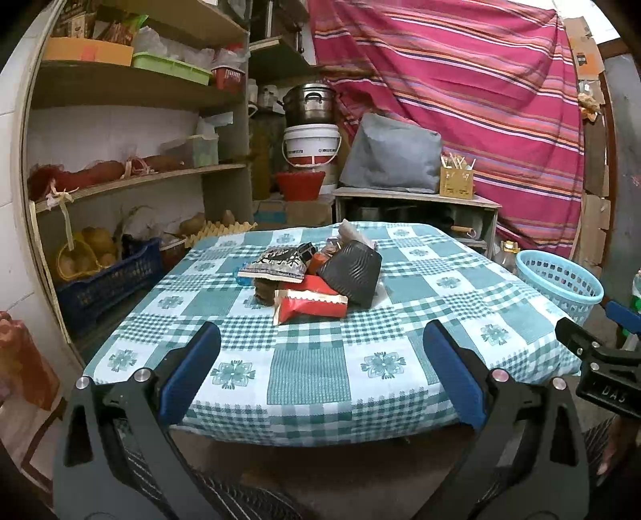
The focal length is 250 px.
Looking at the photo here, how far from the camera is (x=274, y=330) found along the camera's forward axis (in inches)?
12.02

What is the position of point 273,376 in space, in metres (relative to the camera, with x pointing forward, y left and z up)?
(0.231, 0.048, -0.126)

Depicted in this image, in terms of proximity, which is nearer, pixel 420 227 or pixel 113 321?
pixel 113 321

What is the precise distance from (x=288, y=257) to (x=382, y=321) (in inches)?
6.07

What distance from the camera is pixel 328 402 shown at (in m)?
0.203

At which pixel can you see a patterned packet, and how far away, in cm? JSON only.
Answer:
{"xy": [277, 263], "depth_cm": 33.8}

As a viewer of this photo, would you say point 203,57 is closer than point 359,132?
Yes

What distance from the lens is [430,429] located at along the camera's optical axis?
0.689ft

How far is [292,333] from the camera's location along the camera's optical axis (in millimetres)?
300

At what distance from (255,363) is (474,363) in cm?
23.2

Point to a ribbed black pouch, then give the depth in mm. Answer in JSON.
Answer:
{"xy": [353, 275], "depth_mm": 338}

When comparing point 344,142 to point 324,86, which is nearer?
point 324,86

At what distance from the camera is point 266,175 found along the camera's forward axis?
1190 millimetres

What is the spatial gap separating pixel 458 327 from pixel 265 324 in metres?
0.260

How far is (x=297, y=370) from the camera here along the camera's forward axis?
24.0 centimetres

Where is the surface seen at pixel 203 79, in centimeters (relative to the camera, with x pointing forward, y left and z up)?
(62.5, 40.3, 60.6)

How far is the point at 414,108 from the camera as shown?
1.142 metres

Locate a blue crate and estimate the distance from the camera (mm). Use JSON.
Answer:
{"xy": [107, 280], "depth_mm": 411}

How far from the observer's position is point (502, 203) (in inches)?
45.48

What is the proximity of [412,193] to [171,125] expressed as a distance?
3.570ft

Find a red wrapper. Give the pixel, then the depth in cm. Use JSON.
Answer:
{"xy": [313, 306], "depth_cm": 31.0}

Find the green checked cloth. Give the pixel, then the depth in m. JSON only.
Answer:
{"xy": [320, 379], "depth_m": 0.226}
